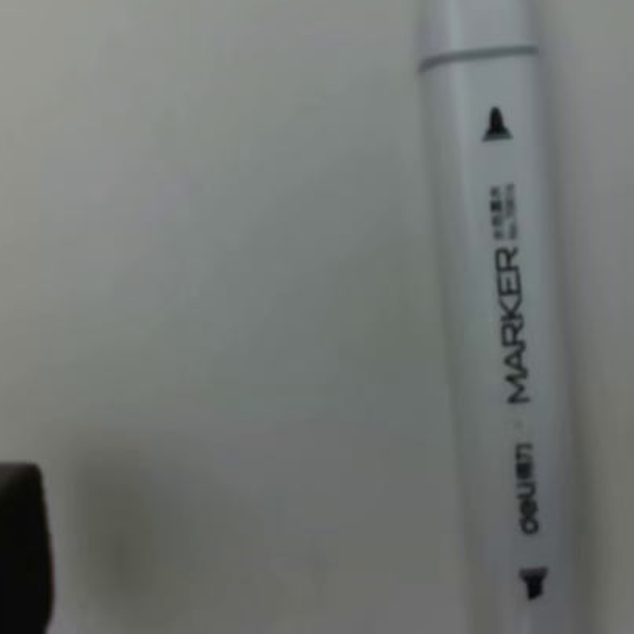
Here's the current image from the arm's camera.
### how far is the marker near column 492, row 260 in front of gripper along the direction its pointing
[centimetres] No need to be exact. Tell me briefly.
2cm along the approach axis.

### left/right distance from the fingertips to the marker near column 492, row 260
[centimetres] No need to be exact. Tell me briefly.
Approximately 2cm right.

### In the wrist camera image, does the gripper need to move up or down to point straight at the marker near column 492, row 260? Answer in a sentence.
Move up in the image.

